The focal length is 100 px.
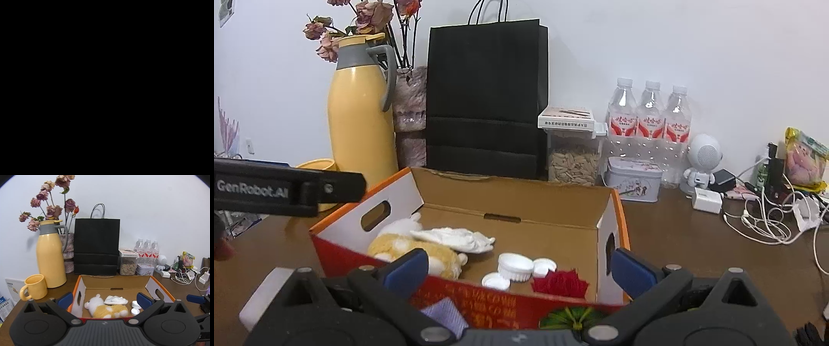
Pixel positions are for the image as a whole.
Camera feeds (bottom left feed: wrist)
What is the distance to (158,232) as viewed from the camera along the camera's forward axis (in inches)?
24.14

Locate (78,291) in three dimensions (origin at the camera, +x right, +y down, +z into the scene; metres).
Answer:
(-0.095, 0.073, 0.323)

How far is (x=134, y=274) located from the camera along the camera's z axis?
595 mm

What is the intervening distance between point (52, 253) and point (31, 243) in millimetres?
443

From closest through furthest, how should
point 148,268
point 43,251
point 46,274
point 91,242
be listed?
point 43,251, point 46,274, point 91,242, point 148,268

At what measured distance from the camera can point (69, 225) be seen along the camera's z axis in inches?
22.15

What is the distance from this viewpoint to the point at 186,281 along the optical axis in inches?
20.51

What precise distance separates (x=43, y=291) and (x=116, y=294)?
316 millimetres

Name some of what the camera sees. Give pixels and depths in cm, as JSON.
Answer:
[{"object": "white cloth", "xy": [116, 299], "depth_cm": 30.1}, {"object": "open cardboard box", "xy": [115, 281], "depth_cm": 43.1}, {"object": "seed jar", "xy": [128, 263], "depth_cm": 56.3}, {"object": "yellow thermos", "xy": [50, 256], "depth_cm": 37.3}]

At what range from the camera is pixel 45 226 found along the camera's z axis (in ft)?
1.111

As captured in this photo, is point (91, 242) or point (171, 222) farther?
point (171, 222)

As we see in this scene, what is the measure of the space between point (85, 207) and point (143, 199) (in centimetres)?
41.4

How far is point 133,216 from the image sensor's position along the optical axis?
57.0cm

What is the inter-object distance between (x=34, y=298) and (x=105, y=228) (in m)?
0.489

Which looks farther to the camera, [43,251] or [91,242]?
[91,242]

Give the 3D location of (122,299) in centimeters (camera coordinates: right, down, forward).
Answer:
(5.7, 9.6, 30.9)

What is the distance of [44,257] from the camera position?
362 millimetres

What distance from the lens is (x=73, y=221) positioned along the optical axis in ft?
1.842
